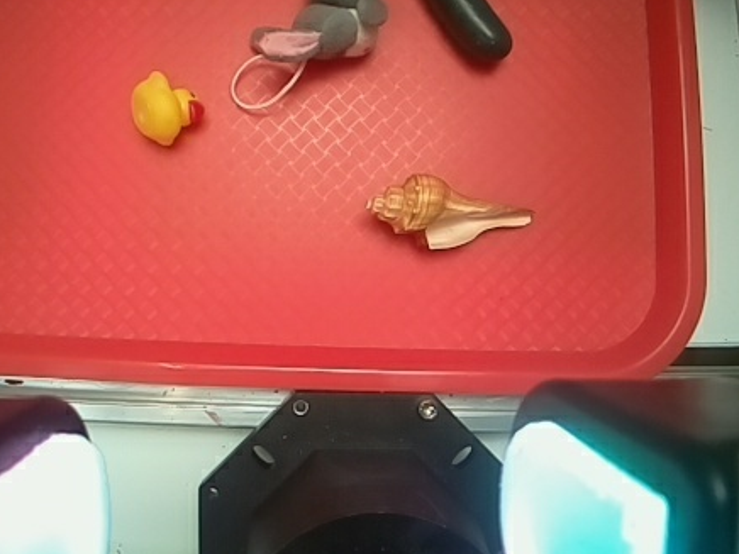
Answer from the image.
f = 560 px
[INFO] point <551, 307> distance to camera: 0.302 m.
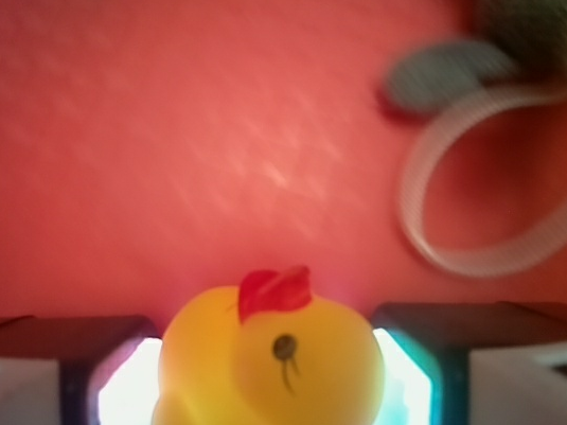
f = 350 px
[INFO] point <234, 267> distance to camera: 0.069 m.
